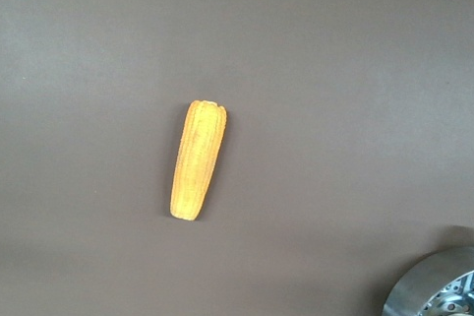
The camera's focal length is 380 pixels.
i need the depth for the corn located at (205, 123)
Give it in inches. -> About 18.5 in.
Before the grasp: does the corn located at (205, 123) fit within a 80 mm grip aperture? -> Yes.
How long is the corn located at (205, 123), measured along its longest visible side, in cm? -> About 15.2 cm.
